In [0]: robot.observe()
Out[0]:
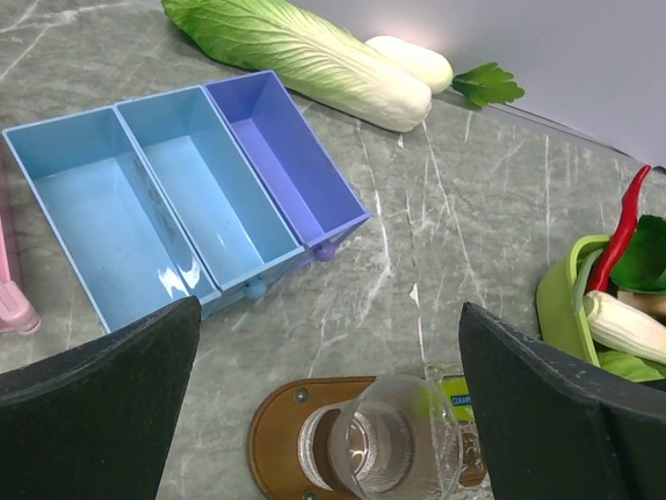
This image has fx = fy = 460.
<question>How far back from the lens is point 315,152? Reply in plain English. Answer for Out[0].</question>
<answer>Estimated at 42.5cm.</answer>
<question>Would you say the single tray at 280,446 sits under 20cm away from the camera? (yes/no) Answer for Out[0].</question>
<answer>no</answer>
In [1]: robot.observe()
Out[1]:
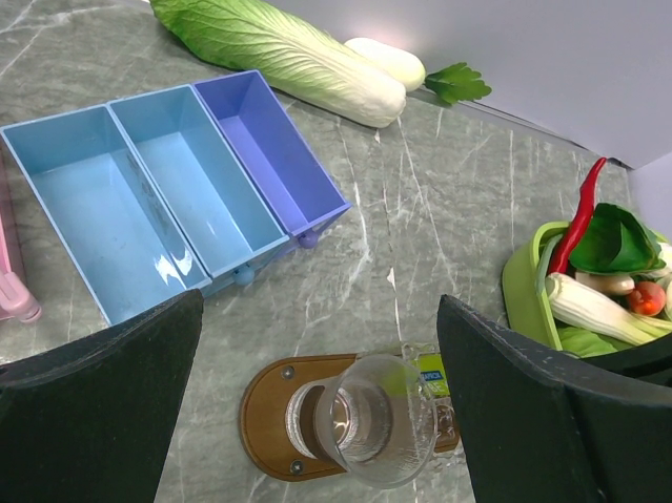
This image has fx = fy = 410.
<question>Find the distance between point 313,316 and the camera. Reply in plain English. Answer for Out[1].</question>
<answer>Close to 42.0cm.</answer>
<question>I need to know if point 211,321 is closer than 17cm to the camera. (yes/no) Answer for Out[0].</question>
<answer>no</answer>
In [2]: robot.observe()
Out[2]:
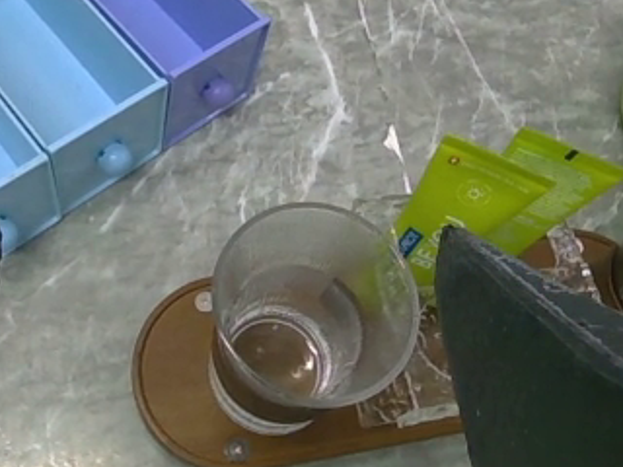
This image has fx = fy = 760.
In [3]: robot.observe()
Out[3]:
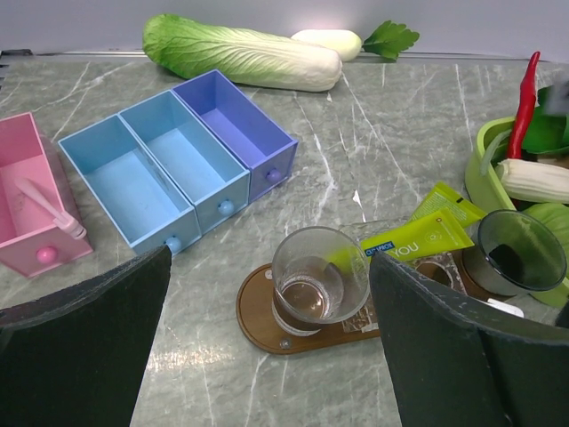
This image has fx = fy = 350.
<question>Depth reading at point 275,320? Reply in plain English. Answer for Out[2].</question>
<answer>That's 39.3cm.</answer>
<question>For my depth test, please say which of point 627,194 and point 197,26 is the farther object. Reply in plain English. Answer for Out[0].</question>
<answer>Point 627,194 is more distant.</answer>
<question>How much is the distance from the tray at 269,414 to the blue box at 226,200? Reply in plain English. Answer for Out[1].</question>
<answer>Around 20.3cm.</answer>
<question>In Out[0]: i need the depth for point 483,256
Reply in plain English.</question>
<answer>Depth: 54.4cm.</answer>
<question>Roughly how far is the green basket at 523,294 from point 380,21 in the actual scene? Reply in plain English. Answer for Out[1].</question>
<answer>39.6cm or so.</answer>
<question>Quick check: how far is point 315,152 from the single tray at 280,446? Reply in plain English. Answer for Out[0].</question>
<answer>approx 25.5cm</answer>
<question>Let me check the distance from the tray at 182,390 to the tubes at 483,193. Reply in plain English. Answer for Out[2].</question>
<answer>Close to 17.9cm.</answer>
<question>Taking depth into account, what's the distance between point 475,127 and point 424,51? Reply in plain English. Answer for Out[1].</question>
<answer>Approximately 14.5cm.</answer>
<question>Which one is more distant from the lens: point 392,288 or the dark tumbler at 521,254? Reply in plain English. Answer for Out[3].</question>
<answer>The dark tumbler at 521,254 is further away.</answer>
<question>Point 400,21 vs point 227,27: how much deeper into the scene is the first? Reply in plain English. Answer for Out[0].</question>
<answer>Approximately 11.5cm.</answer>
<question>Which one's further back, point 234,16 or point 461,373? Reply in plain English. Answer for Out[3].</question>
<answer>It's point 234,16.</answer>
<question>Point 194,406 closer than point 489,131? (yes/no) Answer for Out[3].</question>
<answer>yes</answer>
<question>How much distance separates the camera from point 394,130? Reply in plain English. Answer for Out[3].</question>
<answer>That's 56.3cm.</answer>
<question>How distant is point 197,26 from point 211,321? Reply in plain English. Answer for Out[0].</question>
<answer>Roughly 28.6cm.</answer>
